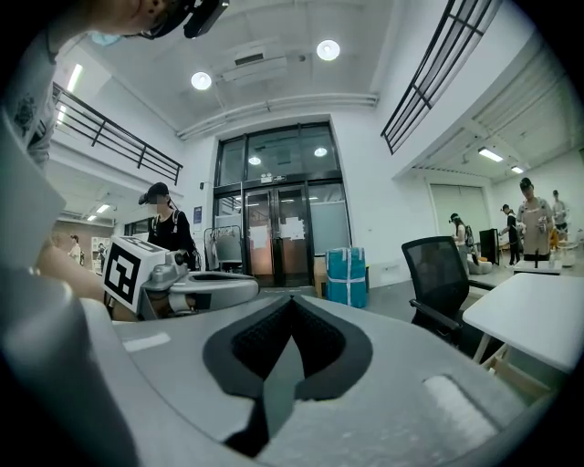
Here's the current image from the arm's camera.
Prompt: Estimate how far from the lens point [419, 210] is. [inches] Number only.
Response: 92.4

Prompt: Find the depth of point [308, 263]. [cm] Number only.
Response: 295.4

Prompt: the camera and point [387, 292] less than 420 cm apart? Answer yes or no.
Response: yes

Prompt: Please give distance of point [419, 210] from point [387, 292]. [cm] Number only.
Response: 194.0

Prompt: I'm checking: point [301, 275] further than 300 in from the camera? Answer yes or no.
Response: no

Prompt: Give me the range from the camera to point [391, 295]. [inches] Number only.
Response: 69.2

